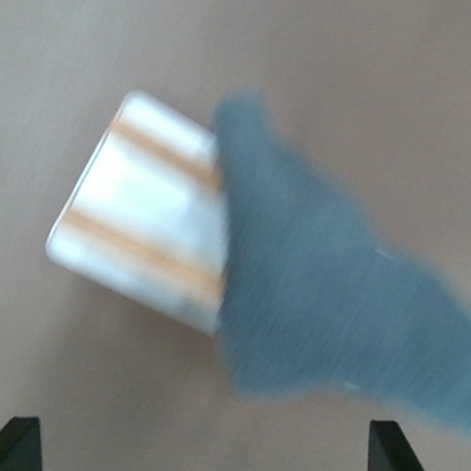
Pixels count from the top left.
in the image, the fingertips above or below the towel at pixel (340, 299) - below
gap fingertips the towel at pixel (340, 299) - 14.7 centimetres
